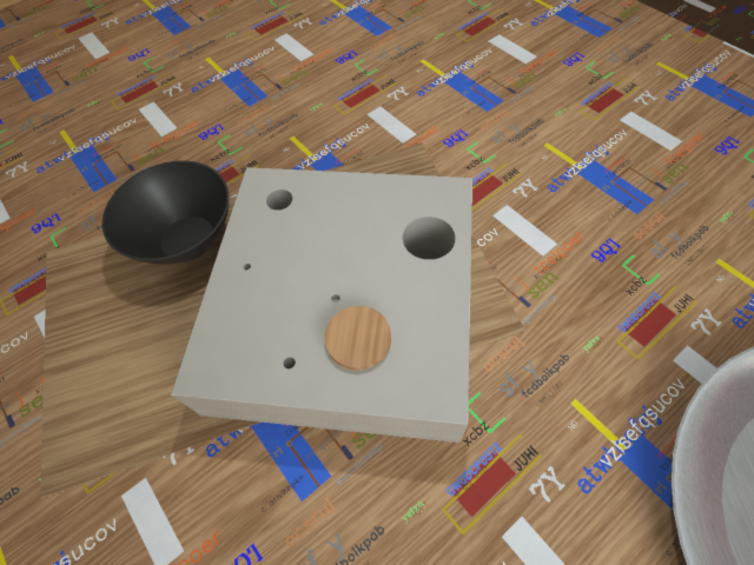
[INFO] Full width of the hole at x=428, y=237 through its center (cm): 4.0 centimeters
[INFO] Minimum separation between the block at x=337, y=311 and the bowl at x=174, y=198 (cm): 0.6 centimeters
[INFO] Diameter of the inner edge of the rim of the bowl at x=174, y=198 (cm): 10.2 centimeters
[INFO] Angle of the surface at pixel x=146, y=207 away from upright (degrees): 34 deg
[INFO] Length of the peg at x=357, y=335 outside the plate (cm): 0.6 centimeters
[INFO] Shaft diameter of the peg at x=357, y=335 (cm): 4.5 centimeters
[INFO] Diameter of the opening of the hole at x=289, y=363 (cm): 0.8 centimeters
